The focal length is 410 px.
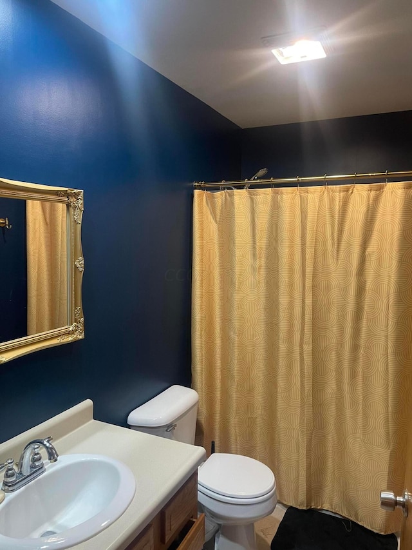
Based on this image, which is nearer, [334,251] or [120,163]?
[120,163]

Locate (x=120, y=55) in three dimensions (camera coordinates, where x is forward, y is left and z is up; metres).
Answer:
(1.76, 0.37, 0.95)

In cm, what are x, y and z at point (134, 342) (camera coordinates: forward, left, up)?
(195, 35, -32)

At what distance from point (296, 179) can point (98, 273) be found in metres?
1.16

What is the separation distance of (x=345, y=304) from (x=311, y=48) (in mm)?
1250

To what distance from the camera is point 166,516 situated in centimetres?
129

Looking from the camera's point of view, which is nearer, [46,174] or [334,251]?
[46,174]

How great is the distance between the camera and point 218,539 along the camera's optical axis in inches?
76.6

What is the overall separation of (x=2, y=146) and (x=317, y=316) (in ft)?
5.64

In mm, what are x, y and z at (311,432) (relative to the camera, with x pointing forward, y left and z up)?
(2320, -606, -903)

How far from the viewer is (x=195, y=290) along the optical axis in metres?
2.40

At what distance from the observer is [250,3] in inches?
54.7

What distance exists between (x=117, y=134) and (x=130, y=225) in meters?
0.40

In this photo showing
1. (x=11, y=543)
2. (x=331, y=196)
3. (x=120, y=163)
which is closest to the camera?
(x=11, y=543)

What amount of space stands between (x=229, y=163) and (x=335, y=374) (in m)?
1.61

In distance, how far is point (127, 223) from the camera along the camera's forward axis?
1.86 meters

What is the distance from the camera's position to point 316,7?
141cm

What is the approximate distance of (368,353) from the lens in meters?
2.15

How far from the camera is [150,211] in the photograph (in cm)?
203

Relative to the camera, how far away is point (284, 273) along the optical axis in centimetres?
227

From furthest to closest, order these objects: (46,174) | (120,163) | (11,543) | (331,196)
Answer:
(331,196), (120,163), (46,174), (11,543)

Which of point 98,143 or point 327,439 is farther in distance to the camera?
point 327,439

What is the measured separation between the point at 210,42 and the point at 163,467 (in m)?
1.66
